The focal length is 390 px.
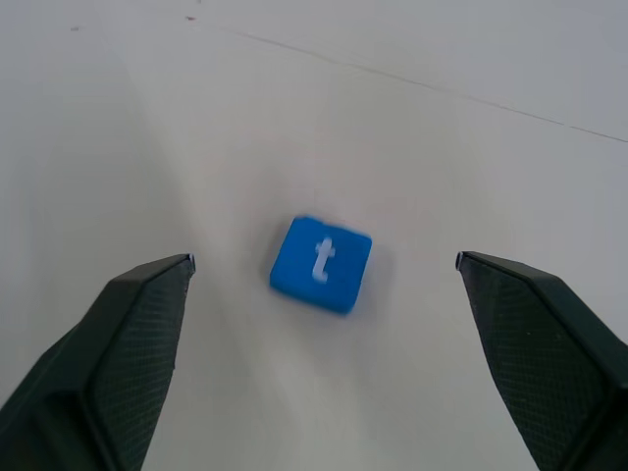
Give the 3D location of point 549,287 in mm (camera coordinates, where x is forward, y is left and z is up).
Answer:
(71, -45, -10)

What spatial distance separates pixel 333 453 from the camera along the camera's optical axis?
0.11m

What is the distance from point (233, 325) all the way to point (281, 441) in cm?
3.9

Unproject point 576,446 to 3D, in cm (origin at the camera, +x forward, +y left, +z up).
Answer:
(6.0, -4.2, -3.3)

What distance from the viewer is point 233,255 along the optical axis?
0.15m

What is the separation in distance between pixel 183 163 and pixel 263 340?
88mm

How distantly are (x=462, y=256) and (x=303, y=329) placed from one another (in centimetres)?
5.9

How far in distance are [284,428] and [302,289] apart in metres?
0.04

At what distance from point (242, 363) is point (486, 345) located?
0.07 metres

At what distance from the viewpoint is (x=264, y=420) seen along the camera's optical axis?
116 millimetres

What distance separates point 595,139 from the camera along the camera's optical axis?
0.603 ft

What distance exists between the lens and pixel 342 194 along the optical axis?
160 mm

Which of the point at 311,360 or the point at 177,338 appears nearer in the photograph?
the point at 177,338

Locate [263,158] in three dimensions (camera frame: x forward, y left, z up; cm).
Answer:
(17.1, 2.0, 3.4)

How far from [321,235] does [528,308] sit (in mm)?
84

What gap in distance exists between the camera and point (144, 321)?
0.233ft

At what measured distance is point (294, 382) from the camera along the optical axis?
0.12m

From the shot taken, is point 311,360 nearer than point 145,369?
No

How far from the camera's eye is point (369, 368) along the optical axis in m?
0.13

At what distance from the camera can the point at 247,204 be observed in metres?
0.16

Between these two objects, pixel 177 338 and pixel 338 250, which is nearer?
pixel 177 338
